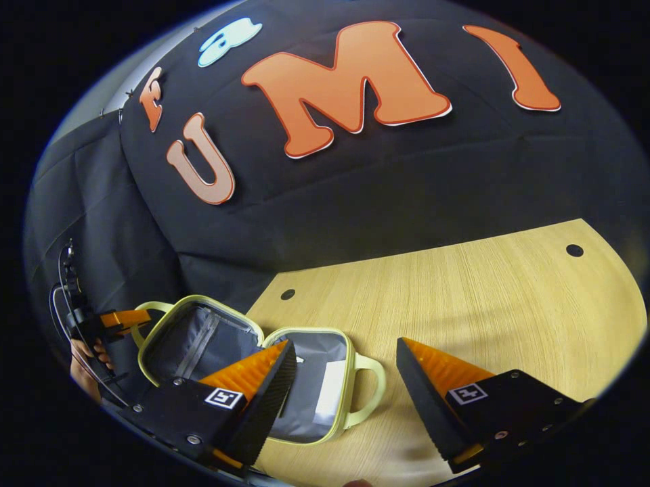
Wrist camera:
1. Which one is closer up, the small yellow-green suitcase located at x=311, y=406 or the surface at x=321, y=137?
the small yellow-green suitcase located at x=311, y=406
2. Which one is closer up, the surface at x=407, y=214 or the wooden table located at x=481, y=297?
the wooden table located at x=481, y=297
3. Which one is closer up, the surface at x=281, y=354 or the surface at x=302, y=93?
the surface at x=281, y=354
4. Which one is closer up, the surface at x=479, y=126 or the surface at x=410, y=283?
the surface at x=479, y=126
5. If I'm looking through this camera, how far away is the surface at x=448, y=116?
288 mm
